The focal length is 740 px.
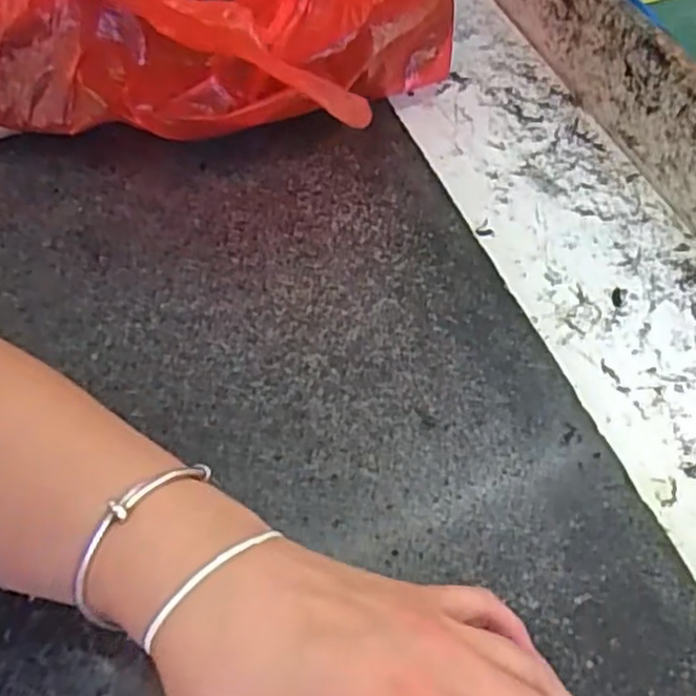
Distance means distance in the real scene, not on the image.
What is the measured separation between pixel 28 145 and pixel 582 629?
0.488 m

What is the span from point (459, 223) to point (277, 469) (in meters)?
0.197

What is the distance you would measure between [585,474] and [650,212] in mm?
220

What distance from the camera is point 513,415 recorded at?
40.3cm

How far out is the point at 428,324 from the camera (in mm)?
439

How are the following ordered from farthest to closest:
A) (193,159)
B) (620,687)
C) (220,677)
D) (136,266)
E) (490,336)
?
1. (193,159)
2. (136,266)
3. (490,336)
4. (620,687)
5. (220,677)

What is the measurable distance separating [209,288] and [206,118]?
116 millimetres

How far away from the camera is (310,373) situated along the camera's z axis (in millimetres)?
430

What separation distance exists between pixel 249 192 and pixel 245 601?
1.059 ft

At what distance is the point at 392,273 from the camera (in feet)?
1.517

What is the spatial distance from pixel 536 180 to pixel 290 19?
8.17 inches

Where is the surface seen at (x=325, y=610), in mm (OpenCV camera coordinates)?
(-5, 81, 250)

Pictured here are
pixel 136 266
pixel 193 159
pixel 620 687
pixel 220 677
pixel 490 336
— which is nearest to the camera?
pixel 220 677

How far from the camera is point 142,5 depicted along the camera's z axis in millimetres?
423

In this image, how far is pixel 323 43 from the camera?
50.2cm

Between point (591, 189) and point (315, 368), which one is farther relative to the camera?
point (591, 189)

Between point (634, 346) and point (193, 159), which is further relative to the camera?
point (193, 159)

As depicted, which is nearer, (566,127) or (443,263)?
(443,263)

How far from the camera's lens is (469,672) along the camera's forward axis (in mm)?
246

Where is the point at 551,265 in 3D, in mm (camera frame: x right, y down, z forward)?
(138, -57, 480)

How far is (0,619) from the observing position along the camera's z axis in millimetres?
377

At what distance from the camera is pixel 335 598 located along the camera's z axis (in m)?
0.254

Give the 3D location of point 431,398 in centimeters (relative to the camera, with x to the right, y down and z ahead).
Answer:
(4.8, 2.6, 41.3)
